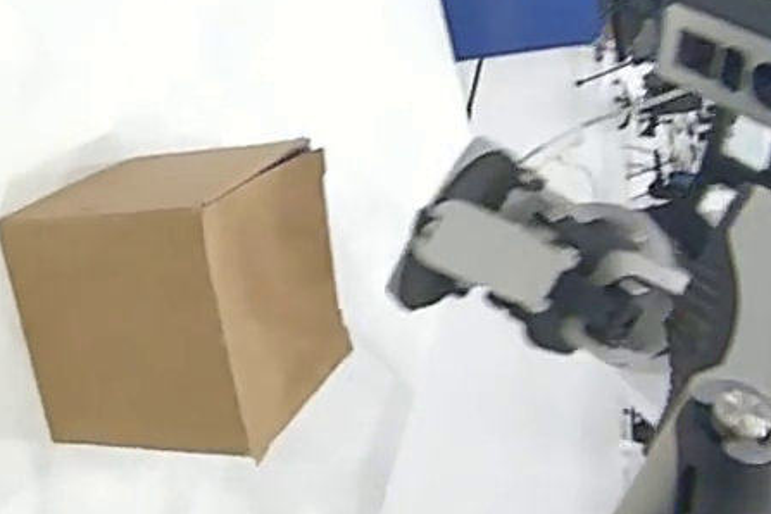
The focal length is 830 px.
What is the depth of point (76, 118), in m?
0.303
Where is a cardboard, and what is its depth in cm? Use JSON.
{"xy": [171, 285], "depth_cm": 24.3}
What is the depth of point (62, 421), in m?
0.273
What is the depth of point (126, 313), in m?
0.252
